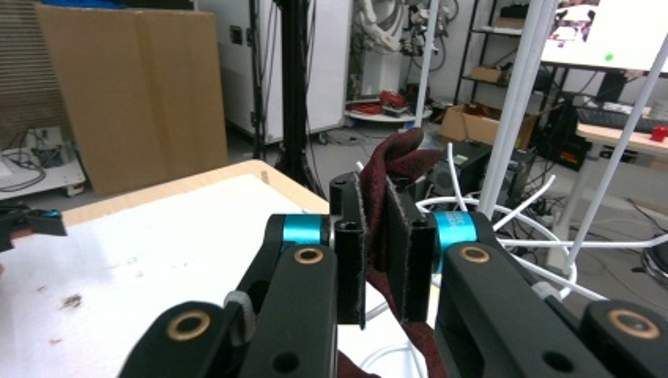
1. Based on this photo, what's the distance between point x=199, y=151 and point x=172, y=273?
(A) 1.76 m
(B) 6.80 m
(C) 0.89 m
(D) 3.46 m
(A) 1.76 m
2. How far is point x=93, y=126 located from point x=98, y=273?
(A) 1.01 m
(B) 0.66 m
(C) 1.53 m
(C) 1.53 m
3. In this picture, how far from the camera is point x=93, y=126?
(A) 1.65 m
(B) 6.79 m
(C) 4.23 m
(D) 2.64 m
(A) 1.65 m
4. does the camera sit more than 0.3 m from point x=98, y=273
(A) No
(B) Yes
(B) Yes
